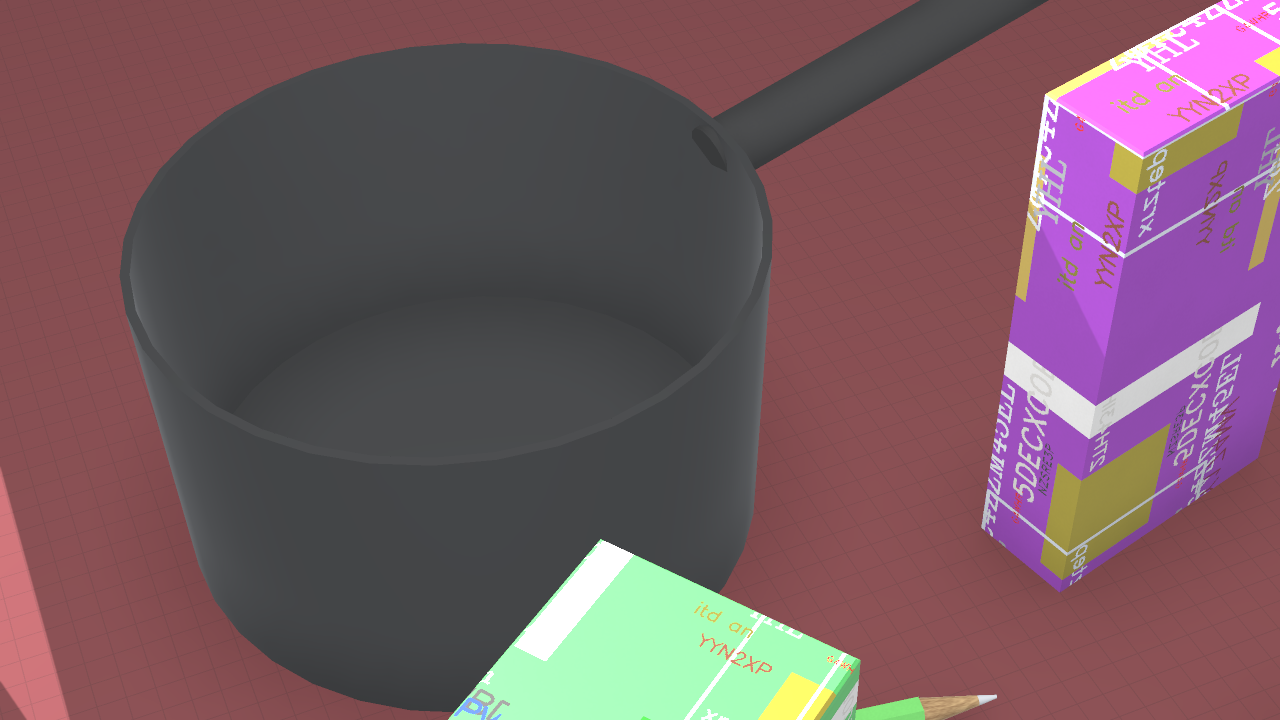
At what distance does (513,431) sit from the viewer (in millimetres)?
728

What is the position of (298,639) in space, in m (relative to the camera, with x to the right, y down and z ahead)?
(-0.106, 0.087, 0.640)

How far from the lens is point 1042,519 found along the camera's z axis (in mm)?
665

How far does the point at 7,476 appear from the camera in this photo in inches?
28.42

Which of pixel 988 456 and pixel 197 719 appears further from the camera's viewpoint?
pixel 988 456

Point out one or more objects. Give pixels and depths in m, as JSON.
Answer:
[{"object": "pot", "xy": [471, 329], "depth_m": 0.767}]

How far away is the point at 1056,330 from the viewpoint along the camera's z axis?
0.615 meters

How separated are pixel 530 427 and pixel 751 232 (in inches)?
4.71

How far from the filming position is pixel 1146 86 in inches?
22.57

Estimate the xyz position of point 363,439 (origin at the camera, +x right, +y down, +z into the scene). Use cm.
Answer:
(-9.7, 2.8, 72.7)

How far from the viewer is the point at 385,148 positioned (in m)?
0.728

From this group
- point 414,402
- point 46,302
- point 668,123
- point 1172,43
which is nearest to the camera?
point 1172,43

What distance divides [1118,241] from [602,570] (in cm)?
19.7

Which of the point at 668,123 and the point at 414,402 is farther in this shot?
the point at 414,402

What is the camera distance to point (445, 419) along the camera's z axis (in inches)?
28.87

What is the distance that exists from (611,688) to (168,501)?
31.4 cm

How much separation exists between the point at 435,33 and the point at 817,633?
371mm

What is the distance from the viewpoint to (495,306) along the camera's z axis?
77.6 centimetres
